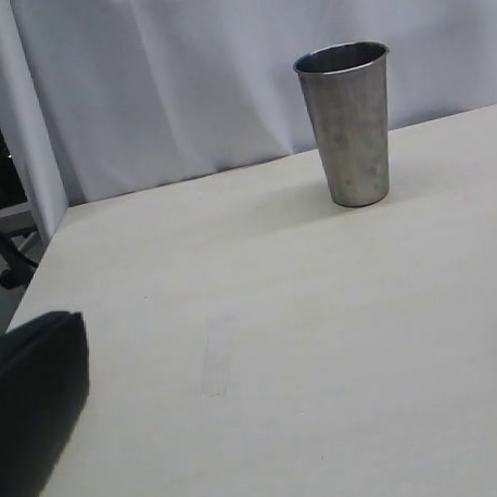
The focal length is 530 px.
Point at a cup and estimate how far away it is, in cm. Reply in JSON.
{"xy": [345, 122], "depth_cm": 49.6}
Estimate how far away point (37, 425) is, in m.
0.086
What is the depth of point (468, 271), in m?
0.427
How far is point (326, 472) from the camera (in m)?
0.304
